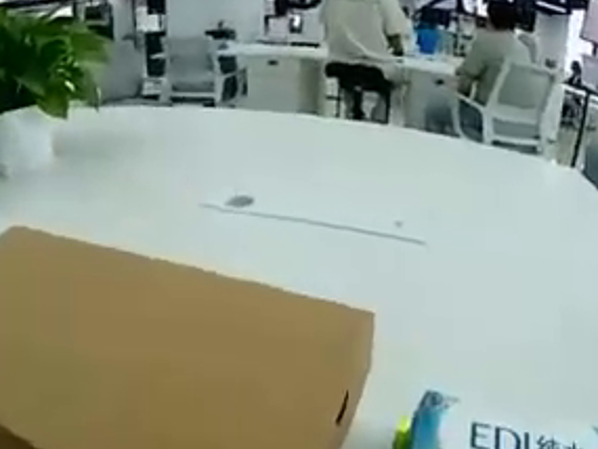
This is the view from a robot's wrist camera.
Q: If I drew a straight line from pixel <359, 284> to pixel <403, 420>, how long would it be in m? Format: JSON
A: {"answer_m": 0.17}
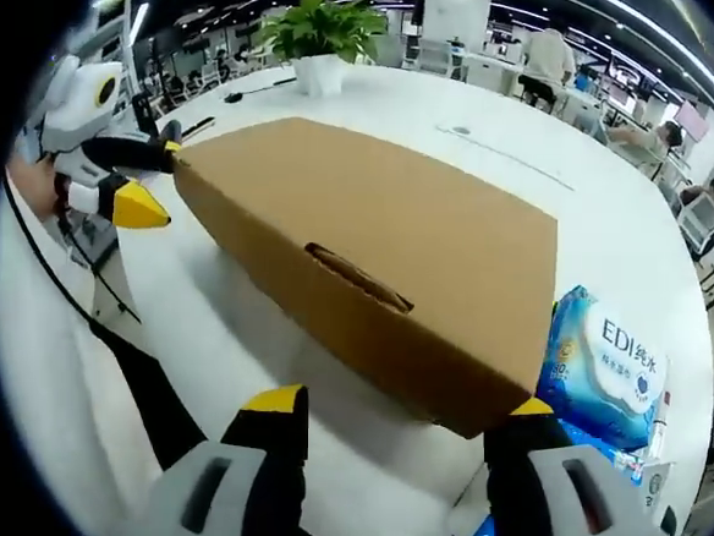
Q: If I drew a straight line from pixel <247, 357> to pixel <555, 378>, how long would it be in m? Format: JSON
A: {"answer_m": 0.23}
